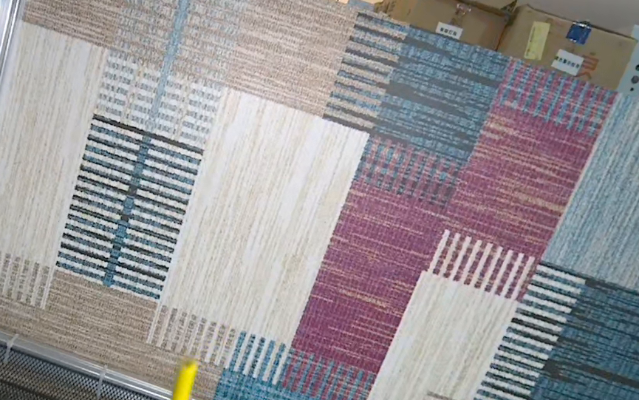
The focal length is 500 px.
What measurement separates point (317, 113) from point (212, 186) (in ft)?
0.54

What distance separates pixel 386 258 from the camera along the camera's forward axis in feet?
2.46

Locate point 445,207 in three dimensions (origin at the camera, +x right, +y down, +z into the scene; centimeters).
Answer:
(15.4, 0.9, 75.3)

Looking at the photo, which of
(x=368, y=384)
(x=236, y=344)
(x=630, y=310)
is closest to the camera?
(x=236, y=344)

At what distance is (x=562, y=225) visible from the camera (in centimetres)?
79.6

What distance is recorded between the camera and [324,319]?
2.447ft

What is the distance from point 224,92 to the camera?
655 millimetres

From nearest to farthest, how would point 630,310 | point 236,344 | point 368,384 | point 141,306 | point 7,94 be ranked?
point 7,94 → point 141,306 → point 236,344 → point 368,384 → point 630,310

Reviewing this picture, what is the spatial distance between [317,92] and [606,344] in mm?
524

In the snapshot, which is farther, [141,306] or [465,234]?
[465,234]

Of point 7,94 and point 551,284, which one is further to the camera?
point 551,284

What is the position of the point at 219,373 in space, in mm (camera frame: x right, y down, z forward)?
(-148, 240, 725)

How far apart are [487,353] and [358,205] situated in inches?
10.98

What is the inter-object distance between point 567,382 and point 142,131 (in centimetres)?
68.7

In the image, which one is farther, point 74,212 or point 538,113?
point 538,113

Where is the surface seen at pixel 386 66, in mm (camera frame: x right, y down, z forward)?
(75, -160, 699)

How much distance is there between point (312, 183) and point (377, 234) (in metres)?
0.11

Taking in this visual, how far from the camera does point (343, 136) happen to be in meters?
0.70

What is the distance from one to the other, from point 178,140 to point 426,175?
0.33 m

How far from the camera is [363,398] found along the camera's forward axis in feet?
2.57

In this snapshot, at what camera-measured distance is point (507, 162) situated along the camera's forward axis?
76.1cm

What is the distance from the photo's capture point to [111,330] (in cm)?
67.3

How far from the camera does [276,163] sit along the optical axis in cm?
68.8
